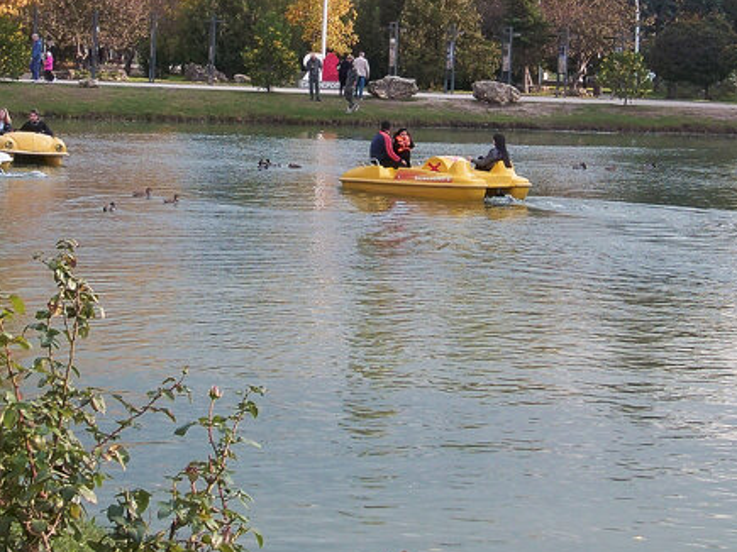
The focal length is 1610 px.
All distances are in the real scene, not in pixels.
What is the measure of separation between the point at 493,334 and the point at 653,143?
40.8m

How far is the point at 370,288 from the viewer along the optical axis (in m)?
20.5

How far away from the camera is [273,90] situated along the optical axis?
65.3 metres

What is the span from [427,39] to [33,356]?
196 feet

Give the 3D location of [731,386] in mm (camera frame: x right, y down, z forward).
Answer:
(3428, 1038, 15497)

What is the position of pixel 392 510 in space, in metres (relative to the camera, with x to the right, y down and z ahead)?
(0.15, 1.52, 10.72)

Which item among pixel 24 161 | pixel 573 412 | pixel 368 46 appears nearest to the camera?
pixel 573 412

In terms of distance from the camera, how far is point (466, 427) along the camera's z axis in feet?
43.1

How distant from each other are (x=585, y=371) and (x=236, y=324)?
3.75 m

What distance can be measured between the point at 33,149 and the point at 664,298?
18.5m

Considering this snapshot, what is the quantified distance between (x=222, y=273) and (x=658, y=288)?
5.86m

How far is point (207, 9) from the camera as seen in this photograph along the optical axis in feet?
248

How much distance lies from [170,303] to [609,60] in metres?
54.6

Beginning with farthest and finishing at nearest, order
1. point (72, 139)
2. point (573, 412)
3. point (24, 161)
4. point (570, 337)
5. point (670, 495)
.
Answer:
point (72, 139) > point (24, 161) > point (570, 337) > point (573, 412) > point (670, 495)

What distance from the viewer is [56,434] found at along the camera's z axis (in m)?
6.67

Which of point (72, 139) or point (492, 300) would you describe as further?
point (72, 139)

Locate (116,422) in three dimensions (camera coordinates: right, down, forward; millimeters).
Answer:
(-1869, 1078, 12049)

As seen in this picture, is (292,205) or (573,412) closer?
(573,412)

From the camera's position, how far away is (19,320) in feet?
52.1

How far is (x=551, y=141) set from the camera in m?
55.5

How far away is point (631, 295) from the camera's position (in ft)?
69.3

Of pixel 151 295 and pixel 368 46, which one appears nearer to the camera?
pixel 151 295

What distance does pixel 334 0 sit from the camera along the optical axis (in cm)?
7598
